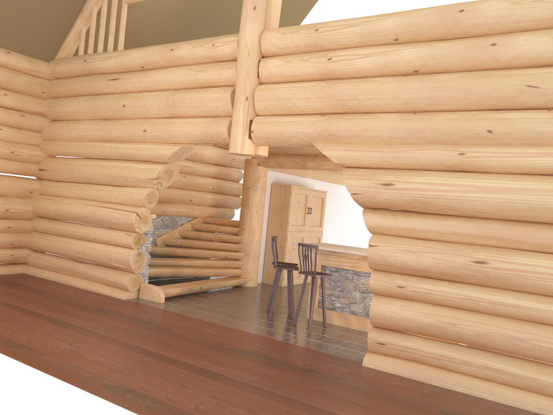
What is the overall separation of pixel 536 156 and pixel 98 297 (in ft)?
23.1

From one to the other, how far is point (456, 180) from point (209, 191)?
7439 mm

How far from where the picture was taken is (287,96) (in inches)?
284

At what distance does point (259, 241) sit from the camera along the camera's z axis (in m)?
11.7

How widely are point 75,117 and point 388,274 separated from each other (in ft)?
23.1

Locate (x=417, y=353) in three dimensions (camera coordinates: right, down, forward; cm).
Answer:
(167, 172, 603)

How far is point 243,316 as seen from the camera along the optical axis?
27.7 ft

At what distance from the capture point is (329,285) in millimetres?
8634

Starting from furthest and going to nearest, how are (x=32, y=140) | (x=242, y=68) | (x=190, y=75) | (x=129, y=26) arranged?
(x=129, y=26)
(x=32, y=140)
(x=190, y=75)
(x=242, y=68)

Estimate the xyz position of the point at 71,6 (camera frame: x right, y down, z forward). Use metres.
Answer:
(-4.04, -3.95, 9.94)

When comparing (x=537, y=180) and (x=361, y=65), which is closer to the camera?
(x=537, y=180)

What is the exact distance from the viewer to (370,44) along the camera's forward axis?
675cm

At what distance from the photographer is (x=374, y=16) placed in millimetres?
6658

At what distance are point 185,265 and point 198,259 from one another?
38 cm

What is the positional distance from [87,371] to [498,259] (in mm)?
4512

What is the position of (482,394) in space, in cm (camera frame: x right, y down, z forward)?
(224, 202, 554)

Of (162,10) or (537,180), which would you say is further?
(162,10)

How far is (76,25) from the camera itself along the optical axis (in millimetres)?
10203

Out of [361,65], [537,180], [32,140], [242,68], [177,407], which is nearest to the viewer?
[177,407]

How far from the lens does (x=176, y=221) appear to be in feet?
37.9

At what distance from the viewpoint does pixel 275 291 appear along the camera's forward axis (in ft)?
28.0

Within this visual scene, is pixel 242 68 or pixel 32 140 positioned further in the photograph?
pixel 32 140

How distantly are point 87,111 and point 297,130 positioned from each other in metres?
4.79
